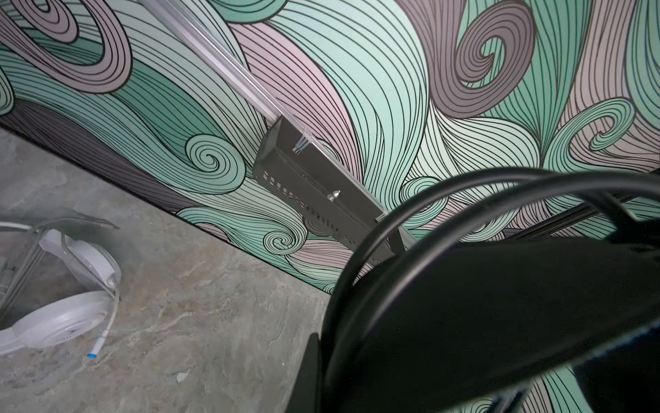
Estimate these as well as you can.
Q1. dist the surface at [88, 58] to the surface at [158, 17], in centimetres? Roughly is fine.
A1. They're about 15 centimetres apart.

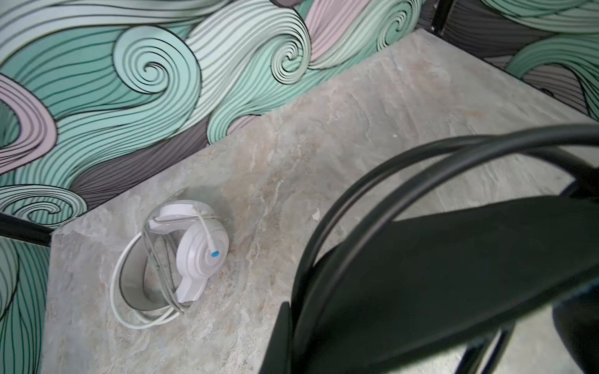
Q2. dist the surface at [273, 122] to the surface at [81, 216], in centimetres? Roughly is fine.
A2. They're about 52 centimetres apart.

